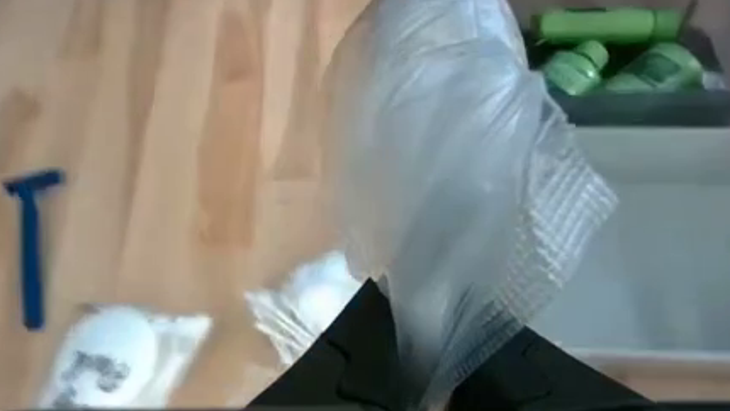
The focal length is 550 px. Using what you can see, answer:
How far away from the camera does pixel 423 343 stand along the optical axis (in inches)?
3.05

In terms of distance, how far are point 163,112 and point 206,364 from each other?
0.199m

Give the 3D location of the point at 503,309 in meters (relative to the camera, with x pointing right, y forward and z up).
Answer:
(0.019, 0.077, -0.015)

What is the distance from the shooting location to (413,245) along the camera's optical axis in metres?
0.082

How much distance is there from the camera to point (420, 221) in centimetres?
8.3

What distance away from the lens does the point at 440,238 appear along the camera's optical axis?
0.081 meters

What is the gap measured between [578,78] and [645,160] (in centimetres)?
7.3

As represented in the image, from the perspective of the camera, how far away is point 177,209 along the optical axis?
38.2 centimetres

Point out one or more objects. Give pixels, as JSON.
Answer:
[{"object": "clear-wrapped packet", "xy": [457, 172]}]

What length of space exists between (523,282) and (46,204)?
399 millimetres

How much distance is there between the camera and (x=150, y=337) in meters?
0.312

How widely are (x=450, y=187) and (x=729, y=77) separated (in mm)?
408

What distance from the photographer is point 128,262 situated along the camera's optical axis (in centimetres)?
36.5

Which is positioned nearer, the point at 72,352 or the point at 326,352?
the point at 326,352

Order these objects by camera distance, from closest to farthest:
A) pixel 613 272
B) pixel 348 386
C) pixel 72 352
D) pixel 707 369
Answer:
pixel 348 386 < pixel 707 369 < pixel 72 352 < pixel 613 272

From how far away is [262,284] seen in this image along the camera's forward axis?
352 mm

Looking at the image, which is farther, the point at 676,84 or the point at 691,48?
the point at 691,48

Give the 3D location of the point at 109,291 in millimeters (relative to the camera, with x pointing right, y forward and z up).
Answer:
(-164, 356, -55)
